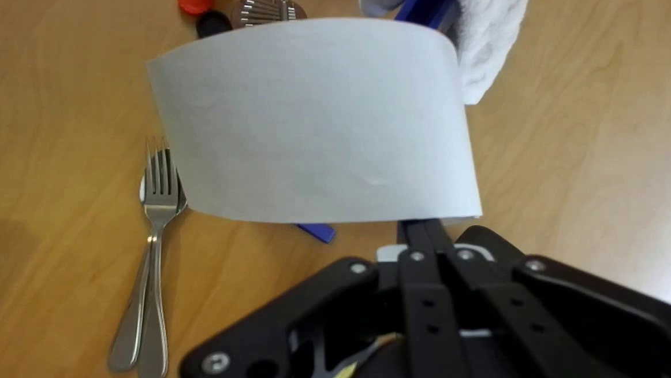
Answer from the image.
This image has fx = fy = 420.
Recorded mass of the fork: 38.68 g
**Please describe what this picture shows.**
A black gripper reaches over a wooden surface towards a curved white sheet, with a fork and another piece of metal cutlery lying to the left and several partly hidden items behind the sheet.

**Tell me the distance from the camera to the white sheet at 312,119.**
Estimated at 135 mm.

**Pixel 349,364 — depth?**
It's about 116 mm away.

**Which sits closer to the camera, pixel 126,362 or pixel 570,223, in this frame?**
The nearer one is pixel 126,362.

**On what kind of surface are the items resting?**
The items are resting on a light brown surface with a wood-grain appearance.

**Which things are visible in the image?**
A curved white sheet, a fork resting on another metal utensil, a white cloth, some blue objects, a red item, a black item, a brown item with metallic rods and a black gripper are visible.

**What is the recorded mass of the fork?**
38.68 g

